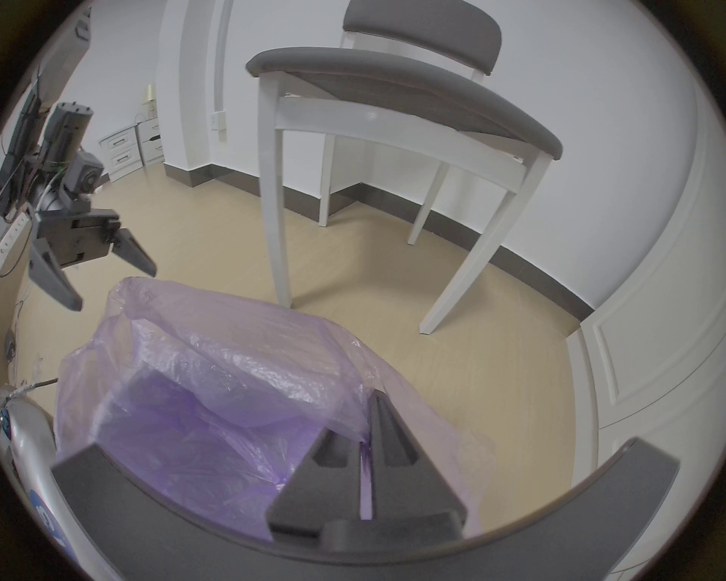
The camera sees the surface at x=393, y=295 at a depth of 51.9 cm.
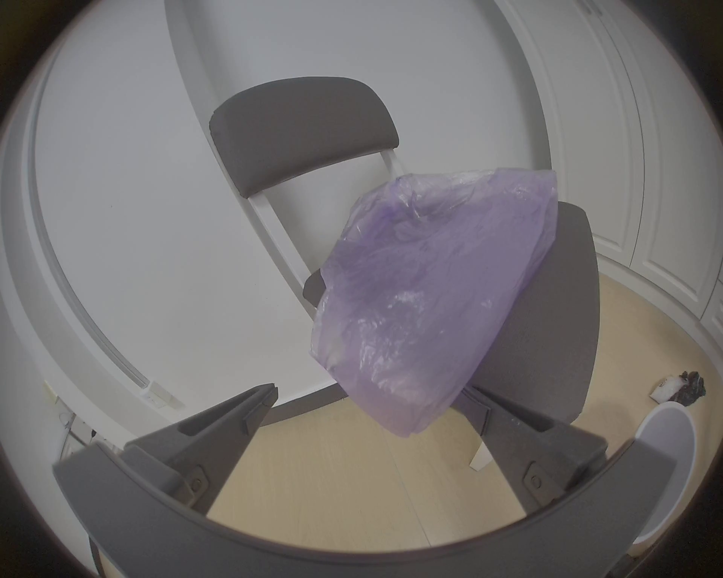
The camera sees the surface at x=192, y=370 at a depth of 41.5 cm.
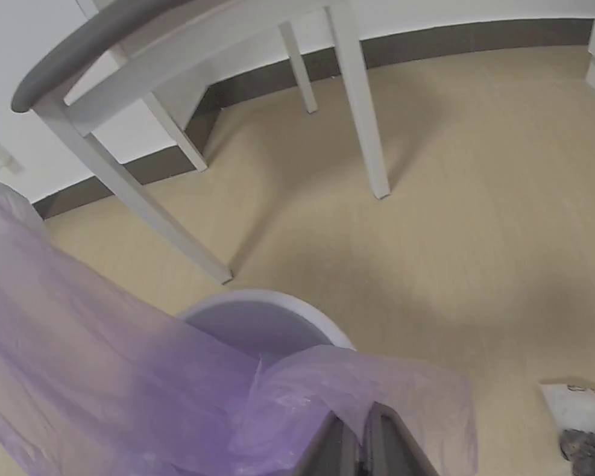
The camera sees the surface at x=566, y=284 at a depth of 35.1 cm.
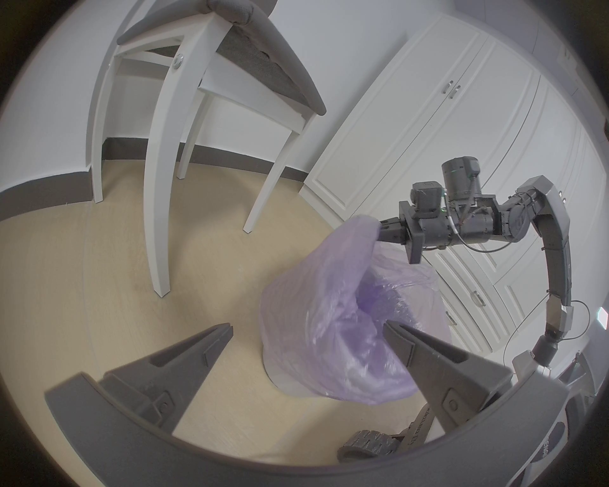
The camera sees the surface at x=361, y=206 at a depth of 86.8 cm.
